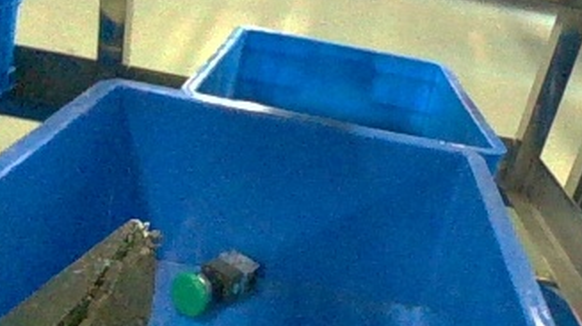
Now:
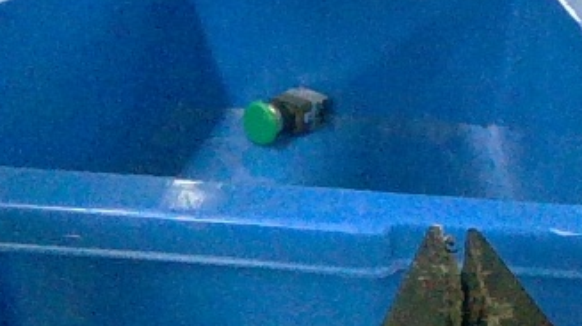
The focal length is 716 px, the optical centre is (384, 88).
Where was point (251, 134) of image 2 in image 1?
[178, 304]
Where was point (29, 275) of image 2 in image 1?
out of view
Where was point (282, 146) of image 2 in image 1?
[207, 320]
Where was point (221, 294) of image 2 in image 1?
out of view
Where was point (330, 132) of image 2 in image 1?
[257, 301]
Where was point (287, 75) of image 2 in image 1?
[221, 235]
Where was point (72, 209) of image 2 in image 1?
out of view
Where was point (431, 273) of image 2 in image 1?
on the gripper
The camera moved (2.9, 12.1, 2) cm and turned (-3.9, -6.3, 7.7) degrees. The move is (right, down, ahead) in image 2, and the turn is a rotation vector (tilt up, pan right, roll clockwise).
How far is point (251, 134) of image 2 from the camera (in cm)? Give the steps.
In image 1: (178, 304)
Lens distortion: small
Corrected for the turn = (178, 304) rotated by (3.9, 6.3, -7.7) degrees = (290, 267)
Shift in y = 267 - 134 = 133 px
Pixels from centre = 267 - 88 = 179 px
Depth = (focal length · move down - pixels from centre · move ahead) / shift = (716 · 12.1 - 179 · 2) / 133 = (8663.6 - 358) / 133 = 8305.6 / 133 = 62.4 cm
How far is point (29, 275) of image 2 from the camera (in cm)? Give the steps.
In image 1: out of view, so can't triangulate
Depth by eye ≈ 21.0 cm
